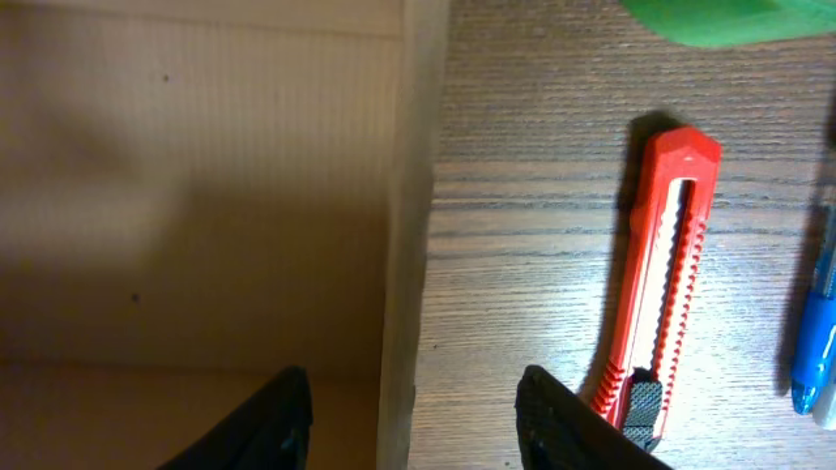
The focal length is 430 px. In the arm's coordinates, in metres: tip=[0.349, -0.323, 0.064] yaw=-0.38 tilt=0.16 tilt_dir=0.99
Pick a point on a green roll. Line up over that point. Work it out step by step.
Green roll: at (700, 24)
Spot straight below the gripper: (412, 279)
Gap right in the picture ≈ 0.091 m
Gap up in the picture ≈ 0.086 m
Picture right, in the arm's axes = (cos(yaw), sin(yaw)) = (cos(-0.38), sin(-0.38)) = (0.929, -0.371)
Picture up, in the arm's axes = (-sin(yaw), cos(yaw)) = (0.371, 0.929)
Move = gap right × picture right + gap up × picture up = 0.091 × (0.929, -0.371) + 0.086 × (0.371, 0.929) = (0.116, 0.046) m
Goal = tip + move = (0.349, -0.323) + (0.116, 0.046) = (0.465, -0.277) m
Distance to move = √(0.116² + 0.046²) = 0.125 m
Lined up before the move (within 0.02 m)? 0.125 ≥ 0.02, so no
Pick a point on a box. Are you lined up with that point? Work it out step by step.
Box: at (218, 123)
Spot straight below the gripper: (412, 279)
Gap right in the picture ≈ -0.066 m
Gap up in the picture ≈ 0.054 m
Picture right, in the arm's axes = (cos(yaw), sin(yaw)) = (cos(-0.38), sin(-0.38)) = (0.929, -0.371)
Picture up, in the arm's axes = (-sin(yaw), cos(yaw)) = (0.371, 0.929)
Move = gap right × picture right + gap up × picture up = -0.066 × (0.929, -0.371) + 0.054 × (0.371, 0.929) = (-0.041, 0.075) m
Goal = tip + move = (0.349, -0.323) + (-0.041, 0.075) = (0.308, -0.248) m
Distance to move = √((-0.041)² + 0.075²) = 0.085 m
Lined up (within 0.02 m)? 0.085 ≥ 0.02, so no
